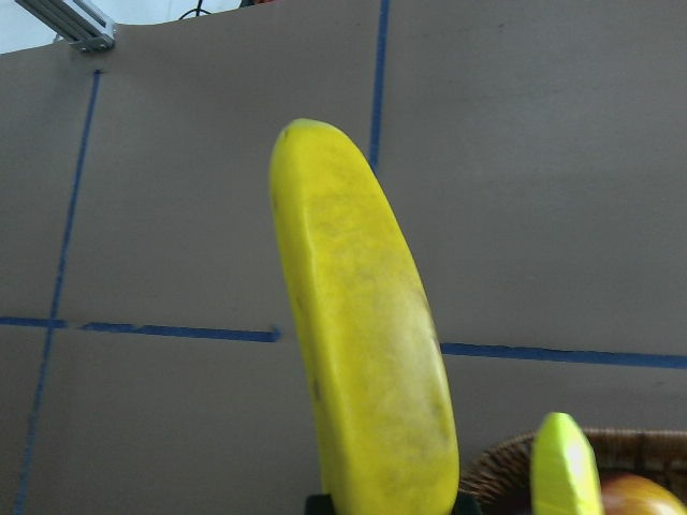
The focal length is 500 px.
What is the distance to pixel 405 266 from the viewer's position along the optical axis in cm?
15.2

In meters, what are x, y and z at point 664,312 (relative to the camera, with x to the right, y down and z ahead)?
(0.255, 0.045, 0.395)

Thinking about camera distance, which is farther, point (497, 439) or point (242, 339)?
point (242, 339)

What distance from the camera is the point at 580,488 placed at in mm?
303

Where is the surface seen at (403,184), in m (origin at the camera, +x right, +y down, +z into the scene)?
(0.058, -0.072, 0.494)

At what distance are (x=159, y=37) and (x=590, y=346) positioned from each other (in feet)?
2.050

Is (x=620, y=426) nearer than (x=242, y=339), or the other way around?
(x=620, y=426)

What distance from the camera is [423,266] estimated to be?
0.468 metres

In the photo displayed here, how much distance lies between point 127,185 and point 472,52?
1.412ft

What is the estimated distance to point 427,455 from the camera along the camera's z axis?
0.430 ft

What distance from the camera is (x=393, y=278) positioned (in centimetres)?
14.7

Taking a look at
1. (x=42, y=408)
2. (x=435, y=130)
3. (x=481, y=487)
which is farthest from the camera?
(x=42, y=408)

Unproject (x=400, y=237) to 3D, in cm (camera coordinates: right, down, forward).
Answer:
(1.8, -0.6, 15.9)

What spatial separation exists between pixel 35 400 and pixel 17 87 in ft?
1.504

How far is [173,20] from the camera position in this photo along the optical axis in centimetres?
65.0

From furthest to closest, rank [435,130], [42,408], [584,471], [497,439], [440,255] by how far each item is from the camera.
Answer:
[42,408] > [435,130] > [440,255] > [497,439] > [584,471]

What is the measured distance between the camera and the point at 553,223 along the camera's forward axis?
1.441 ft

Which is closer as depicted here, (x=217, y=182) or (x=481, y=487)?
(x=481, y=487)

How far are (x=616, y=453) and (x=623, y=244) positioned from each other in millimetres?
168

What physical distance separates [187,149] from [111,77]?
0.182 meters

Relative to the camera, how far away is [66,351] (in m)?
0.586

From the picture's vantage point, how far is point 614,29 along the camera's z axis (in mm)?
460

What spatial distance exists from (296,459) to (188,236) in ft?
0.888
